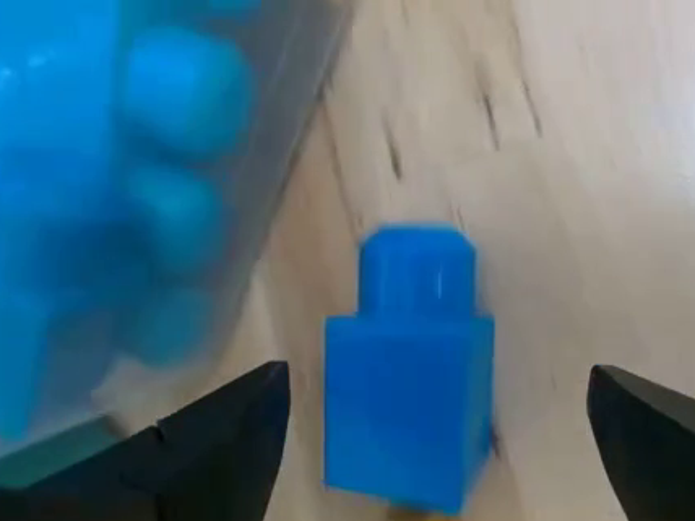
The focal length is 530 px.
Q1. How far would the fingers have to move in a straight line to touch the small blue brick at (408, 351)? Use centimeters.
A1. 1.0 cm

